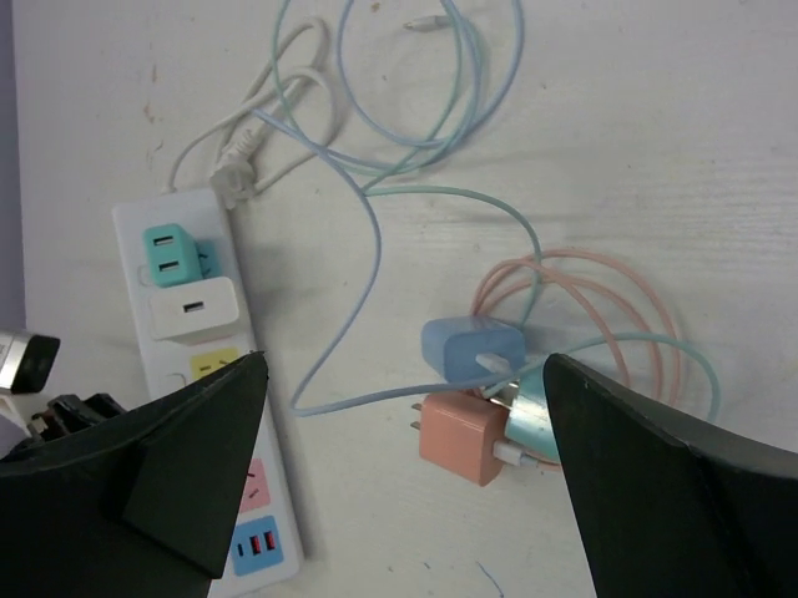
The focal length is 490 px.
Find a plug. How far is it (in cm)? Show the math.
Location: (461, 426)
Endpoints: (445, 469), (474, 396)
Span in pixels = √((474 - 445)² + (469 - 396)²) = 79 px
Physical span ≈ 4.3 cm
Distance = focal length · physical span / span in pixels = 490 · 4.3 / 79 = 26.7 cm
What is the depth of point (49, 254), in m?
0.587
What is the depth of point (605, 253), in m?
0.246
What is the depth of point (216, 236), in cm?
37.0
